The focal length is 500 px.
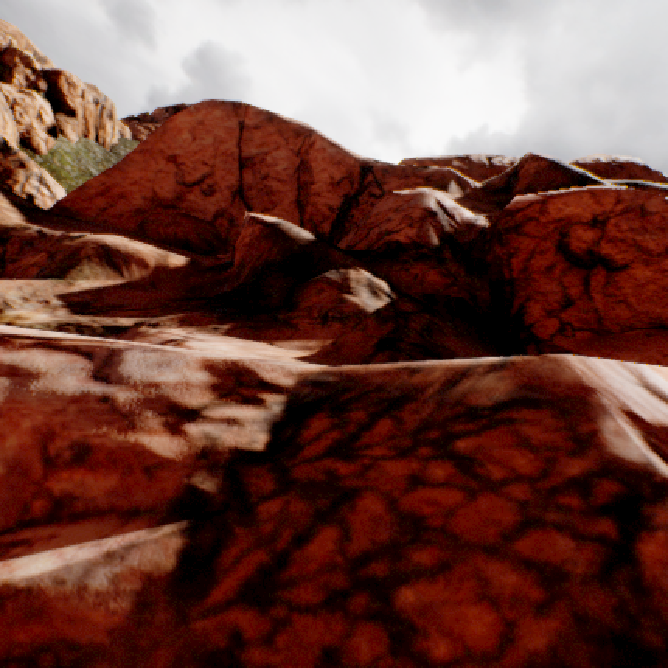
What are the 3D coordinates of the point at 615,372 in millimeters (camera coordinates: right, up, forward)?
(2698, -356, 4844)

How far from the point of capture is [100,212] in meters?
25.2

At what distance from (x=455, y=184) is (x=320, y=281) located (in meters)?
12.6

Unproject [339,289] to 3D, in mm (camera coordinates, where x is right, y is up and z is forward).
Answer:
(129, 1160, 12770)

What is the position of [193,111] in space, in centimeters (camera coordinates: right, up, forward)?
(-804, 1275, 2774)

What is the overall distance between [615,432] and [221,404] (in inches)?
138

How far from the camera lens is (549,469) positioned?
3612mm

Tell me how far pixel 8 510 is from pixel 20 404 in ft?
2.90

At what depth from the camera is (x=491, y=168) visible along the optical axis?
32.2 metres

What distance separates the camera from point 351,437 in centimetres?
450

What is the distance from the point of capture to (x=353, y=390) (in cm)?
519

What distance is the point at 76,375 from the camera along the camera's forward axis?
4902 millimetres

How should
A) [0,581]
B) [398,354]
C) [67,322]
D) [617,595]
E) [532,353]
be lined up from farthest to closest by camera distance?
[532,353] > [67,322] > [398,354] > [0,581] > [617,595]

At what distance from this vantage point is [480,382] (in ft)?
15.4

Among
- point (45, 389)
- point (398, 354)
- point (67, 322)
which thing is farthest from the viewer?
point (67, 322)

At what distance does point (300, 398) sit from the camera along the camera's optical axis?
5.38 metres

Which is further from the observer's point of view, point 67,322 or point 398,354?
point 67,322

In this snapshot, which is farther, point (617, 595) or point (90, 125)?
point (90, 125)

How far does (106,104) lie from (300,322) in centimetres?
5722

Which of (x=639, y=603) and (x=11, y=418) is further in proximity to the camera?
(x=11, y=418)

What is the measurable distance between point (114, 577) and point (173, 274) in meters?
13.8

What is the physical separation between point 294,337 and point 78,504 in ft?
24.1

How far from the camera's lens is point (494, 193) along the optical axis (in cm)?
2534
